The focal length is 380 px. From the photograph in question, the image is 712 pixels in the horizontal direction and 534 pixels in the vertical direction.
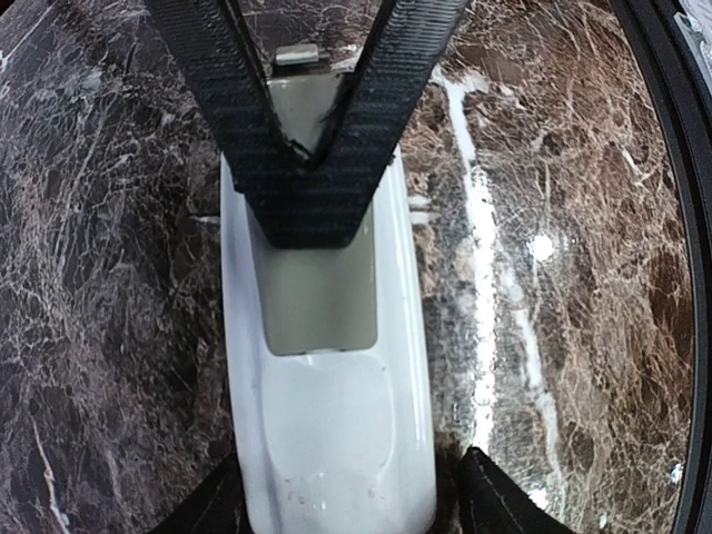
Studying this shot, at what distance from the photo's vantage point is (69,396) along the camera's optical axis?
0.324ft

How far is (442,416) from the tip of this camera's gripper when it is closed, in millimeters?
28

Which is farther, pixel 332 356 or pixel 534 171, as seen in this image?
pixel 534 171

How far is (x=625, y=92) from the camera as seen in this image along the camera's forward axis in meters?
0.122

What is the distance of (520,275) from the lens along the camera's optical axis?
10.7cm

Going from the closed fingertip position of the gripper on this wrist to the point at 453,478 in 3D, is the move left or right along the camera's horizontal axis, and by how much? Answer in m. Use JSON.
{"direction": "right", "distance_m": 0.023}

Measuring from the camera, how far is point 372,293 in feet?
0.257

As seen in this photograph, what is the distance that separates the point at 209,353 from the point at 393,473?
60 millimetres

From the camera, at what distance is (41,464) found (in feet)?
0.306

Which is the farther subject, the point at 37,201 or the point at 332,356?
the point at 37,201

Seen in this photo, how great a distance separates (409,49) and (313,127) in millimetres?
21

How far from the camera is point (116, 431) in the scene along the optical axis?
9.7 cm

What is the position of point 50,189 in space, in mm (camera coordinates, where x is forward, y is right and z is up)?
(113, -113, 30)

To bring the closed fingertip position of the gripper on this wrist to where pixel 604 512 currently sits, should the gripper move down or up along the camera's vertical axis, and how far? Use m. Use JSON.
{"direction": "down", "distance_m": 0.029}

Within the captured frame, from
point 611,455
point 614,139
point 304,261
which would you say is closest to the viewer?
point 304,261

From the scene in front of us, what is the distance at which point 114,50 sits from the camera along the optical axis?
126 mm

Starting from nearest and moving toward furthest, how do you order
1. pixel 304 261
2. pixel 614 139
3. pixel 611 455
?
1. pixel 304 261
2. pixel 611 455
3. pixel 614 139

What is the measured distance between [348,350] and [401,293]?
18mm

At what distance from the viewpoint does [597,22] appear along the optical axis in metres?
0.130

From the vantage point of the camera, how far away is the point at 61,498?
9.1 cm

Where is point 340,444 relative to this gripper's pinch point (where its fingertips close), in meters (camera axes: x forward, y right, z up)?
(-0.014, -0.004, 0.015)

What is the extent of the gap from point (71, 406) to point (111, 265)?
5.0cm

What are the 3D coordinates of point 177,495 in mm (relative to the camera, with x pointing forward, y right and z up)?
(94, -51, -68)

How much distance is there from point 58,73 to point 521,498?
0.741 ft

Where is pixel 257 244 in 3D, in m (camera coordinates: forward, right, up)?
(0.073, -0.017, 0.005)

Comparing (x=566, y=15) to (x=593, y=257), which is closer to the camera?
(x=593, y=257)

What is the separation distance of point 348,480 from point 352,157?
0.224 feet
